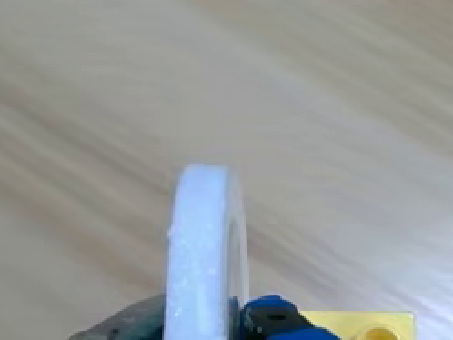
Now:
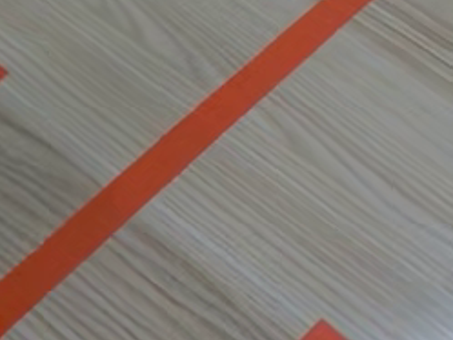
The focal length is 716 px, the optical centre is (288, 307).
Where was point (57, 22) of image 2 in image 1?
out of view
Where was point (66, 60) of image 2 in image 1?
out of view
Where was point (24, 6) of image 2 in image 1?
out of view
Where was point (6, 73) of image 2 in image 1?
out of view
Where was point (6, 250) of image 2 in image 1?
out of view
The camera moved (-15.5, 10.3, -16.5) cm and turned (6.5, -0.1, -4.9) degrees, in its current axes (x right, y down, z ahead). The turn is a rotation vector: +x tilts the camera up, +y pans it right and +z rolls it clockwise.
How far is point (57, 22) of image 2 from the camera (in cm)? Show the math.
Match in image 1: out of view, so can't triangulate
Depth by eye ≈ 37.1 cm
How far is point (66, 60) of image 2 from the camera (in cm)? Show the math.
Match in image 1: out of view, so can't triangulate
Depth by eye ≈ 36.2 cm
